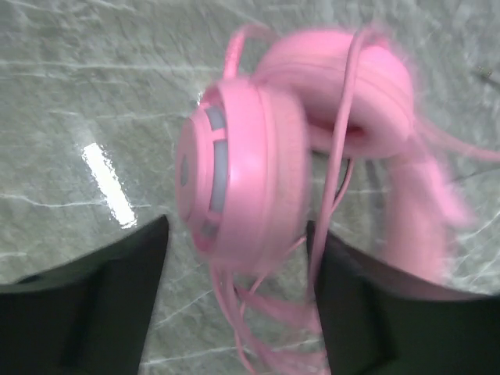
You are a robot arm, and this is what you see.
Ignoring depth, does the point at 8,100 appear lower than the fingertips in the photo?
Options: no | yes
no
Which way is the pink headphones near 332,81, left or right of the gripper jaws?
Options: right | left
right
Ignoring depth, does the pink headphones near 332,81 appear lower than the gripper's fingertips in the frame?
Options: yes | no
no
